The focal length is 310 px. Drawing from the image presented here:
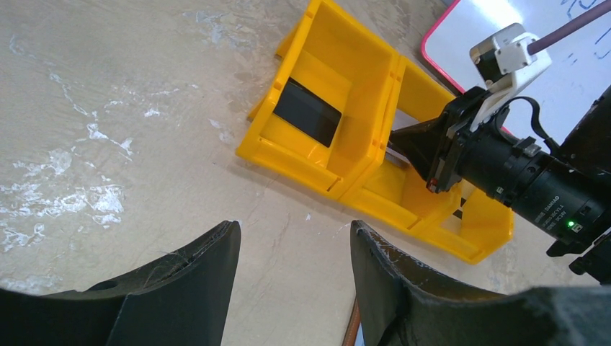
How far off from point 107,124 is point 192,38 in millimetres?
124

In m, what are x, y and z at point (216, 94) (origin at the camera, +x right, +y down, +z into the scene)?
(-0.098, -0.086, 0.323)

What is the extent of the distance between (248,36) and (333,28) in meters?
0.10

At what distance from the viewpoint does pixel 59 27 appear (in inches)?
10.48

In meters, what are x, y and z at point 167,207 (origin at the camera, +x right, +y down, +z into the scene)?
(-0.131, 0.029, 0.282)

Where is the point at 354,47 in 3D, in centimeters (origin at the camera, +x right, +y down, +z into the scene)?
(5.1, -14.8, 35.4)

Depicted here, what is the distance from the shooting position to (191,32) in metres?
0.32

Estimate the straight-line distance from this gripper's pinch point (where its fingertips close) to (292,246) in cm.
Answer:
19.4

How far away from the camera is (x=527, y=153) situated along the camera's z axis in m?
0.26

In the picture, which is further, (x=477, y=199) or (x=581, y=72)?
(x=581, y=72)

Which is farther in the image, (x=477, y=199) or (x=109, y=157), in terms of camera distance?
(x=477, y=199)

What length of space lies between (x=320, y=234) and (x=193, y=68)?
0.22 meters

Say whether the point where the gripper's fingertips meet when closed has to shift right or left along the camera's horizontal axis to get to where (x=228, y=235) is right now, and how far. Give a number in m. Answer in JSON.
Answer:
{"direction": "left", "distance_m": 0.025}

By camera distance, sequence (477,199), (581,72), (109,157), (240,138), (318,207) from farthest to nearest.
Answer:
(581,72) → (477,199) → (318,207) → (240,138) → (109,157)

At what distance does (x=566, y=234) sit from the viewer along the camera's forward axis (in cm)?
23.9

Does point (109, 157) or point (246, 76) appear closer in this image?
point (109, 157)

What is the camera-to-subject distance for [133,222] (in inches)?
10.53

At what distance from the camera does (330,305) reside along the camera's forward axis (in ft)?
1.13

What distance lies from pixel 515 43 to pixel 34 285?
1.296 feet

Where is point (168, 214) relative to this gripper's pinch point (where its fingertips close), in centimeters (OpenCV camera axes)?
(-12.2, 1.0, 13.4)

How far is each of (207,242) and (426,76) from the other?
34.6 centimetres

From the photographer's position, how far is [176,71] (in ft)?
1.01

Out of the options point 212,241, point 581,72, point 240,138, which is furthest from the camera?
point 581,72

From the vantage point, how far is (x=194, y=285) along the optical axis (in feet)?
0.29

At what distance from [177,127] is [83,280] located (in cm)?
15.0

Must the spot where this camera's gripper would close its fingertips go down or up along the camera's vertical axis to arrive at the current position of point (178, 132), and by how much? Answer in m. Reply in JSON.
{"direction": "up", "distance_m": 0.067}

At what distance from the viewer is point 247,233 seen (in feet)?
1.03
